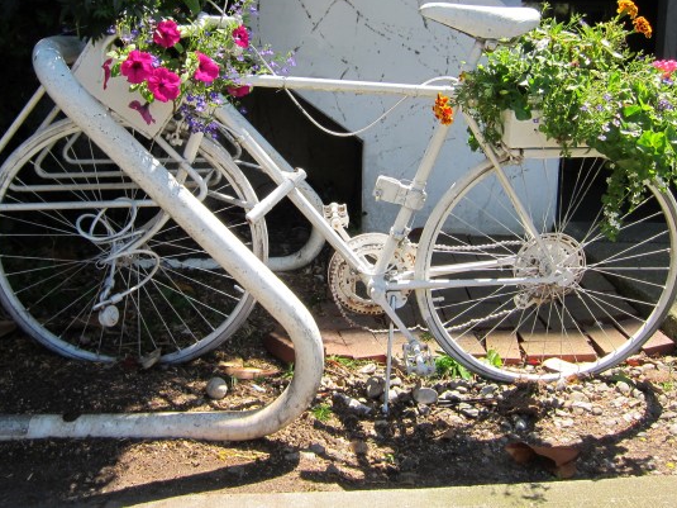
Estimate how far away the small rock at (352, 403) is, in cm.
289.3
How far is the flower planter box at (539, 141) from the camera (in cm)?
273.8
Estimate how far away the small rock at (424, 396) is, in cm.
286.3
